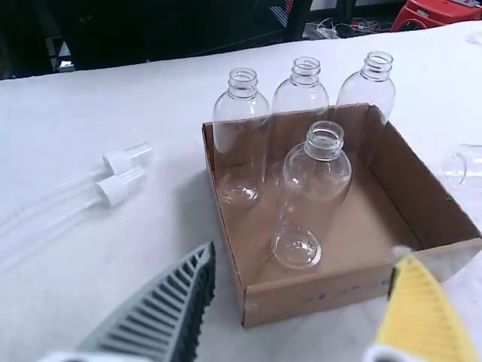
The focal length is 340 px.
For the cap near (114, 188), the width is 2.4 cm.
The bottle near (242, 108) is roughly 4.7 cm across.
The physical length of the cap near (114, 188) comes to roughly 4.9 cm.
